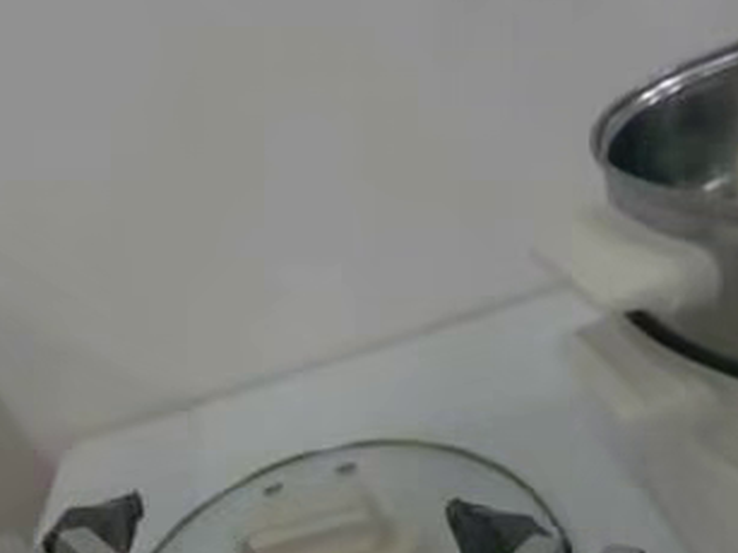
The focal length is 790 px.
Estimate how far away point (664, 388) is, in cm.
33.5
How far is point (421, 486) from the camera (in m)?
0.53
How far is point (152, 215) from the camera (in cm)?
66.7
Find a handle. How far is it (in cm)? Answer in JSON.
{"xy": [631, 268], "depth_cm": 30.9}
